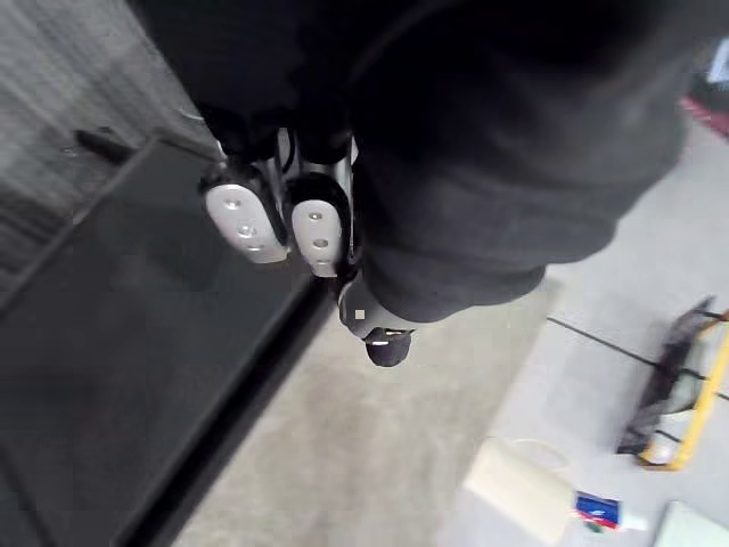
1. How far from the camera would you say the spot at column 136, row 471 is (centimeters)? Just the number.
26.1
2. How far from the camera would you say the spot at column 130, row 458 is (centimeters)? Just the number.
26.6
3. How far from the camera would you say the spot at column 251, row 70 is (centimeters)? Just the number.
7.1
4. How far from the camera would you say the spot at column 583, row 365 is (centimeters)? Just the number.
64.1
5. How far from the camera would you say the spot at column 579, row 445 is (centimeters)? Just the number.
59.1
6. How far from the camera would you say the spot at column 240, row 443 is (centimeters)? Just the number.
25.0
